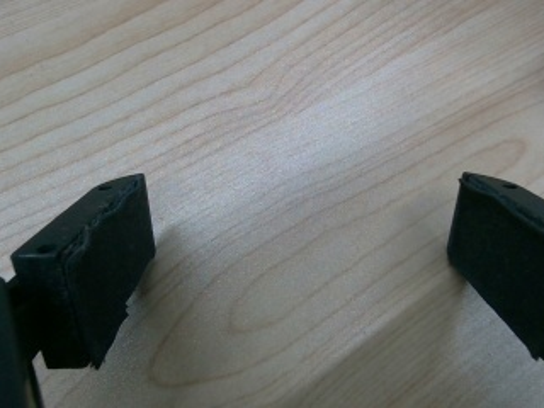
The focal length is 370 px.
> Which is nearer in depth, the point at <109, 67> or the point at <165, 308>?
point at <165, 308>
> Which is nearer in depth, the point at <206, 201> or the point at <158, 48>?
point at <206, 201>
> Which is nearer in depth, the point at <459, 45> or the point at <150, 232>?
point at <150, 232>
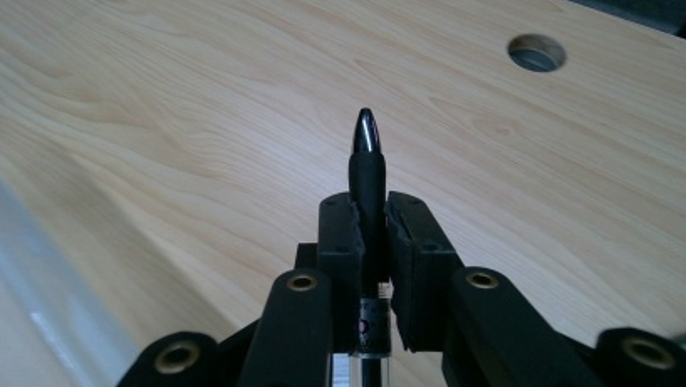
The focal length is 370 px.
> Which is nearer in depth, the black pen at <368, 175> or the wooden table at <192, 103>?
black pen
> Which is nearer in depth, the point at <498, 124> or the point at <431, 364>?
point at <431, 364>
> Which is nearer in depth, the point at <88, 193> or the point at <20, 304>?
point at <20, 304>
